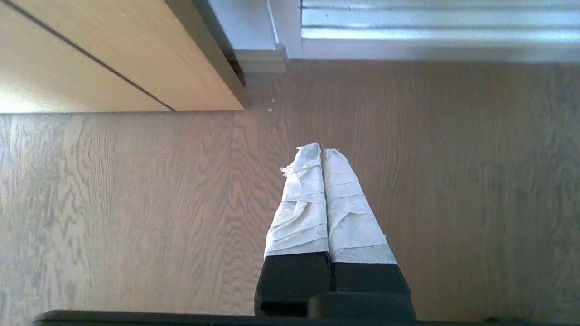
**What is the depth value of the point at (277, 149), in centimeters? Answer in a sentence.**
Seen from the camera, the point at (277, 149) lies at a depth of 64.5 cm.

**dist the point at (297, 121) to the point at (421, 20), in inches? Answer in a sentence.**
A string stretched from the point at (297, 121) to the point at (421, 20) would measure 12.7 in.

